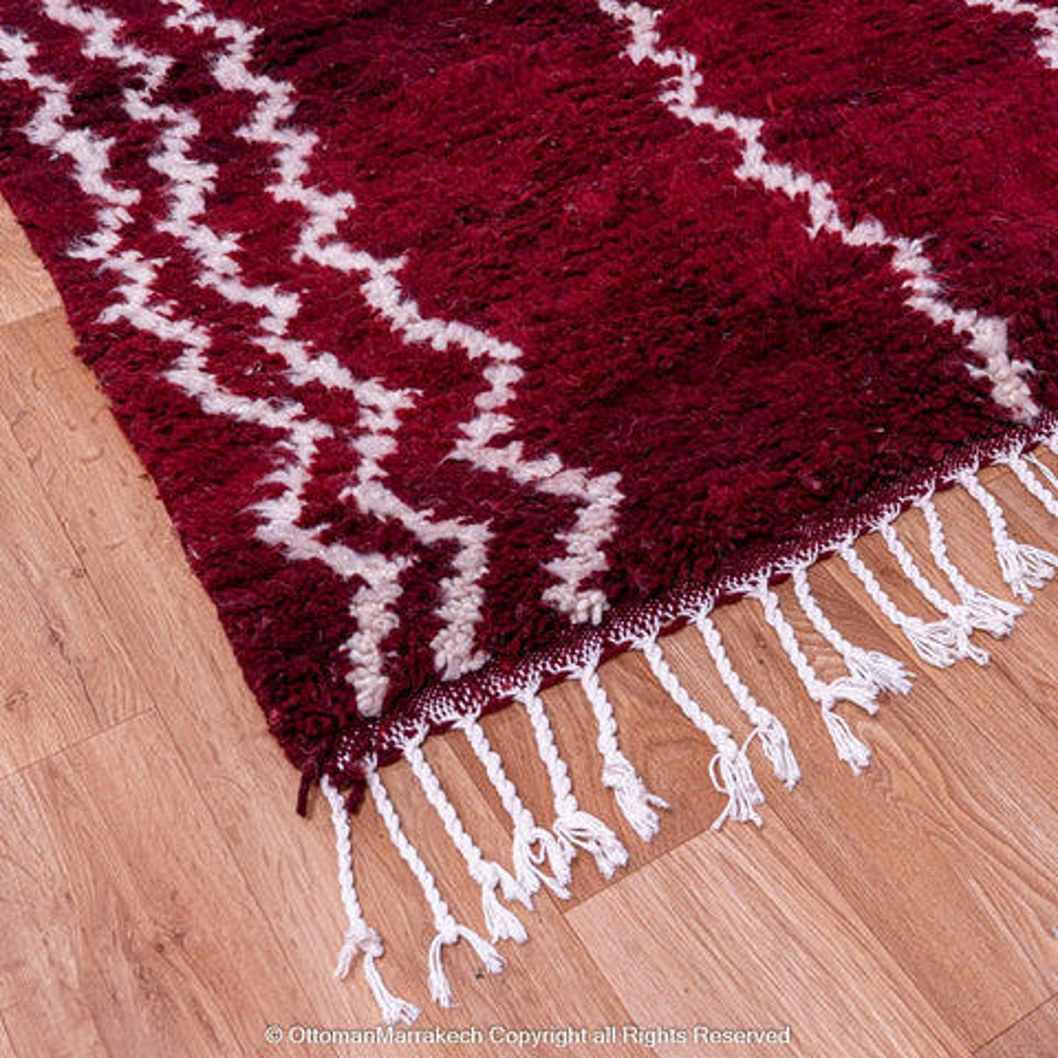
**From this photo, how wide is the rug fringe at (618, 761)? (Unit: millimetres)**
14 millimetres

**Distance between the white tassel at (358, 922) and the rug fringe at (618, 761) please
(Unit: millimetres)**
160 millimetres

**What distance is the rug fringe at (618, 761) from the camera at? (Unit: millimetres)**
895 millimetres

